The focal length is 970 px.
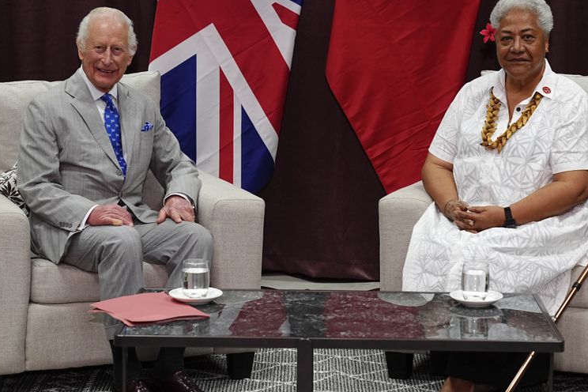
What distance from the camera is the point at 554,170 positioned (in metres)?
3.00

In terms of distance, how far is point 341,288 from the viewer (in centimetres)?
423

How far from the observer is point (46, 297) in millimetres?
2918

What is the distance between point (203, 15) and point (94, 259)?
1503mm

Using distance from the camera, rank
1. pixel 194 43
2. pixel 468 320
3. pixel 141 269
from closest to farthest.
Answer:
pixel 468 320 → pixel 141 269 → pixel 194 43

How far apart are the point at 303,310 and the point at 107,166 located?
1.05 m

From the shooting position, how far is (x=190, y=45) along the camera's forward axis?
13.3 ft

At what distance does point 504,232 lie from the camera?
2.93 meters

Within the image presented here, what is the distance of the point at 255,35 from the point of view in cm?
410

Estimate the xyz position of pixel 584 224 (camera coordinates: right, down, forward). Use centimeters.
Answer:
(90, 9, 297)

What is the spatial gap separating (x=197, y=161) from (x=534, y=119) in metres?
1.61

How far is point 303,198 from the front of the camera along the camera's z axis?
4333 mm

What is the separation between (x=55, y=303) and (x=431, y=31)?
6.51ft

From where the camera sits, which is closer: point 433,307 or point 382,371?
point 433,307

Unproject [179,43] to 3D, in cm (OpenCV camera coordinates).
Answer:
(-48, -64, 405)

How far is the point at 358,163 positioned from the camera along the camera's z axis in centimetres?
428

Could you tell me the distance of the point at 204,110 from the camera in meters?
4.09

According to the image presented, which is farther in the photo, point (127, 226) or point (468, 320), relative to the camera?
point (127, 226)

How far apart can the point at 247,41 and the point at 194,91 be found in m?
0.31

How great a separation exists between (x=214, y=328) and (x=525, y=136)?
4.31 feet

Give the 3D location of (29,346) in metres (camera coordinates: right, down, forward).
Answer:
(-0.78, 0.45, 2.91)

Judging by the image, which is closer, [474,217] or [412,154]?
[474,217]

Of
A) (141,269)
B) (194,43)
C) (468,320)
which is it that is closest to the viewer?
(468,320)
